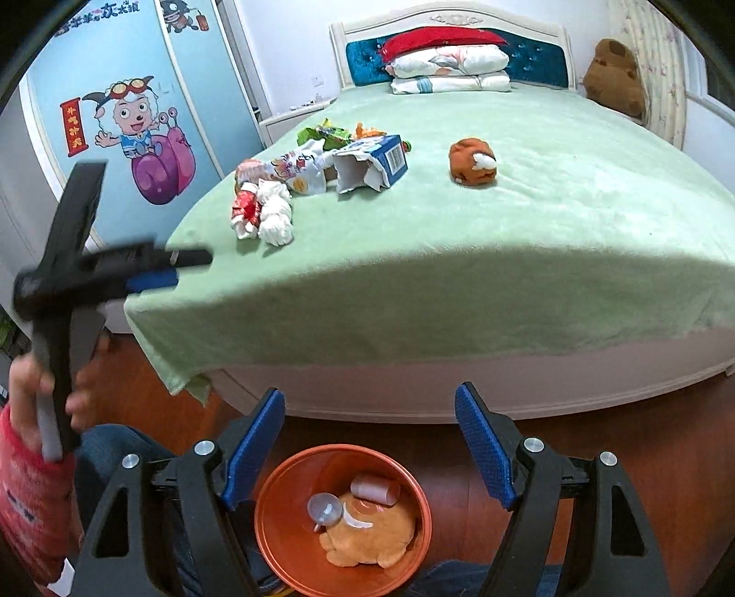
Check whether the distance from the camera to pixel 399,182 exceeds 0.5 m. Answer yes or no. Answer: no
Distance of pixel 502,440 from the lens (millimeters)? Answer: 76
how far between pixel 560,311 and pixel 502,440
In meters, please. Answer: 0.221
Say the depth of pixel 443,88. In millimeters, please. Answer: 1070
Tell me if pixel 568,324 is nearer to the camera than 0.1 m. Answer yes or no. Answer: no
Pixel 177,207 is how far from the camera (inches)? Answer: 43.0
